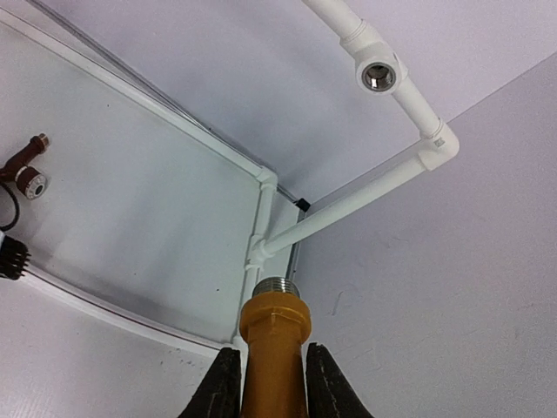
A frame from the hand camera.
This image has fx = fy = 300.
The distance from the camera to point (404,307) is 38.0 centimetres.
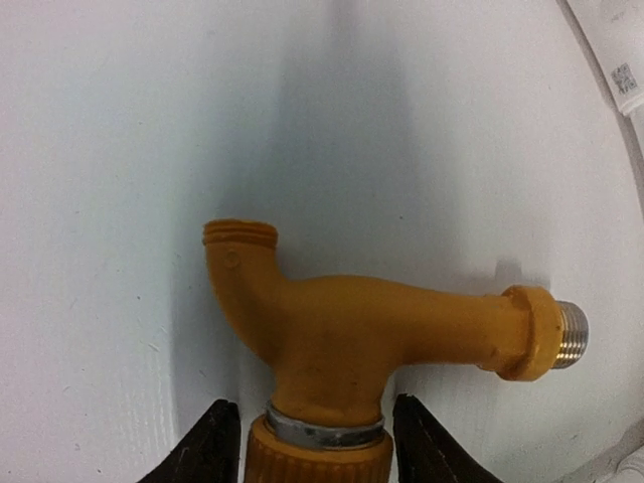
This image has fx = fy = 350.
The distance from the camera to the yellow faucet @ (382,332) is 7.8 centimetres.
